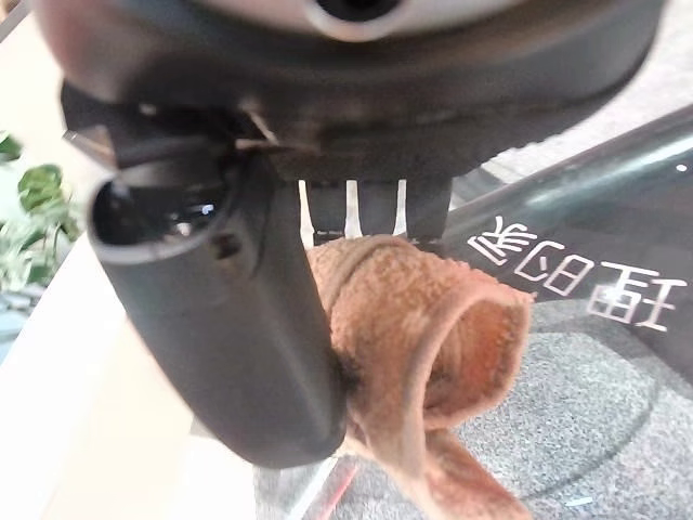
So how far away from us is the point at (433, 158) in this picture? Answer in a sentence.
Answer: The distance from the camera to the point at (433, 158) is 6.3 cm.
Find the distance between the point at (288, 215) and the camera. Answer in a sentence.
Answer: In camera coordinates, the point at (288, 215) has a depth of 6.3 cm.
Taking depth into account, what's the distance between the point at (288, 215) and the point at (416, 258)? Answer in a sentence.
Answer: The estimated distance from the point at (416, 258) to the point at (288, 215) is 3.7 cm.
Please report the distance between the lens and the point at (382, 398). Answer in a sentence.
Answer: The point at (382, 398) lies at roughly 7.8 cm from the camera.
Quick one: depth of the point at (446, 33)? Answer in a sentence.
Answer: In camera coordinates, the point at (446, 33) has a depth of 4.3 cm.
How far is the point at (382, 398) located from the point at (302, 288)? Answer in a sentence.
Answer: The direct distance between the point at (382, 398) and the point at (302, 288) works out to 3.3 cm.
